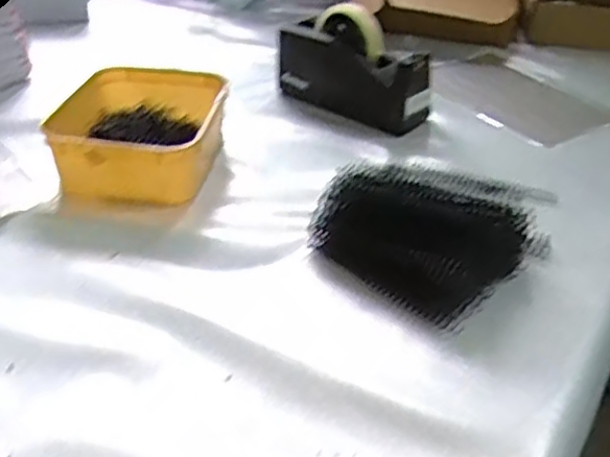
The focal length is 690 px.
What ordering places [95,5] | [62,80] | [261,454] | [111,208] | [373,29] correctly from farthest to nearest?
[95,5] → [62,80] → [373,29] → [111,208] → [261,454]

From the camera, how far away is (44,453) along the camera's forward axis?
448 millimetres

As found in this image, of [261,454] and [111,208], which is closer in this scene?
[261,454]

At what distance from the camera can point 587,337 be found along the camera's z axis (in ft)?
1.890

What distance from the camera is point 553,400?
1.626 ft

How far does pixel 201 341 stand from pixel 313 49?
1.591 ft

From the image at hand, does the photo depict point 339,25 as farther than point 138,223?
Yes

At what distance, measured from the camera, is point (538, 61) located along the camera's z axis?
1089 mm

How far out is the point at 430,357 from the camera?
1.719 ft

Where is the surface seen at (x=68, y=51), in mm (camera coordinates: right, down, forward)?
(-368, -276, 1089)

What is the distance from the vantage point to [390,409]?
0.479 m

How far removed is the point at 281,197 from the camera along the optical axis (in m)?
0.761

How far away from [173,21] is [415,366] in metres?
0.887

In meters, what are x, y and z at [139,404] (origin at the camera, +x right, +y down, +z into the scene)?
(-0.114, 0.122, 0.482)

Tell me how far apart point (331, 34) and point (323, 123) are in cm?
11.4

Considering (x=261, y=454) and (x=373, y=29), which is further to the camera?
(x=373, y=29)

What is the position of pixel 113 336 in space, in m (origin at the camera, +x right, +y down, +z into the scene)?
(-0.146, 0.083, 0.533)

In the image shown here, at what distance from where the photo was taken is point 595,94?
0.978m

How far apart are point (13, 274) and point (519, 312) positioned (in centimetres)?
43.3

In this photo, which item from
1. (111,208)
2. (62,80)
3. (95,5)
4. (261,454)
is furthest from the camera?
(95,5)

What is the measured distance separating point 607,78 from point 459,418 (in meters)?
0.700

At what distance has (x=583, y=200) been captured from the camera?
707 mm

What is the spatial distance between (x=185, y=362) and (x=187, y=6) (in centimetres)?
93.6
